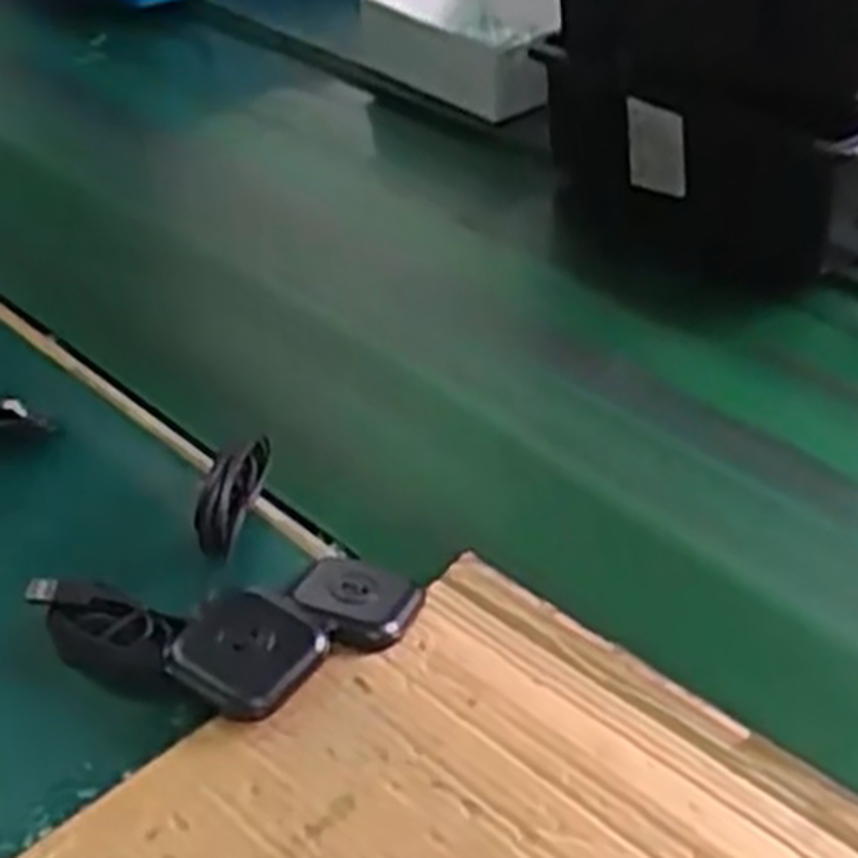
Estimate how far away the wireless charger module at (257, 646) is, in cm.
56.7
